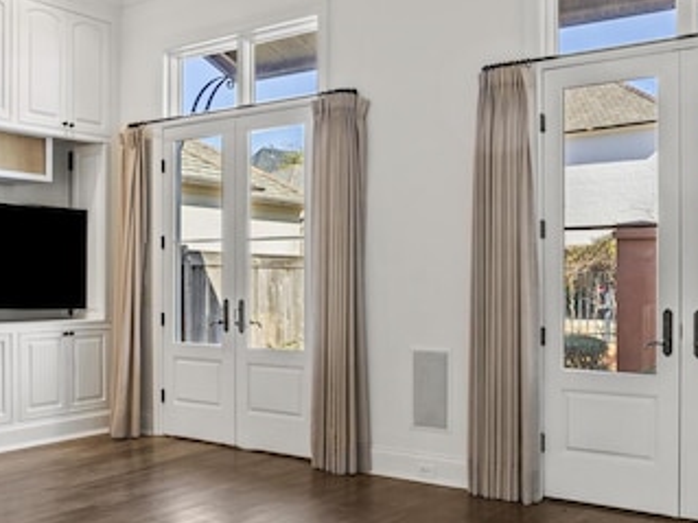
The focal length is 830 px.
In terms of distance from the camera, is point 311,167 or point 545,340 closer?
point 545,340

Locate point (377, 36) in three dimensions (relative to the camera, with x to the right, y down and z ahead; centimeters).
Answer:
(20, -149, 569)

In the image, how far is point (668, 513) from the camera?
4.39 m

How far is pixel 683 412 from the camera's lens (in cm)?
437

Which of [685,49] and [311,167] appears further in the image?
[311,167]

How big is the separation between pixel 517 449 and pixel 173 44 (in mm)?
4253

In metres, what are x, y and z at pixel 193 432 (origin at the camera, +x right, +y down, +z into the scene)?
(-1.24, 1.37, 6.61)

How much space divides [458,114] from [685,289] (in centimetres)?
177

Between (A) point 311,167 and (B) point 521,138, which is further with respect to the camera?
(A) point 311,167

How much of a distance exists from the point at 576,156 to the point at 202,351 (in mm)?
3282

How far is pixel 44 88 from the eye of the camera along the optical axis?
21.8 ft

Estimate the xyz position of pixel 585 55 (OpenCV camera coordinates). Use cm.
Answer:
(135, -116, 482)

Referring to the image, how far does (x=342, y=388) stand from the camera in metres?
5.54

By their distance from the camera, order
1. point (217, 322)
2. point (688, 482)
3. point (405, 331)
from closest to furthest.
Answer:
point (688, 482), point (405, 331), point (217, 322)

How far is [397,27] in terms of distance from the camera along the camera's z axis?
560 cm

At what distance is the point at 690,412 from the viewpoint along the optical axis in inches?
171

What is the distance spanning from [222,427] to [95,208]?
2178mm

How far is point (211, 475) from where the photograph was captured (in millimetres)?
5422

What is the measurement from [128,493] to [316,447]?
1.30 m

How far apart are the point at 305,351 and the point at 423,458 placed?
1.20 meters

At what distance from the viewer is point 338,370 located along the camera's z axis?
18.2 feet

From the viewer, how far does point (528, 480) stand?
4730 millimetres

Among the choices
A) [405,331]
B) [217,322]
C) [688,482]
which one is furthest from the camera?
[217,322]
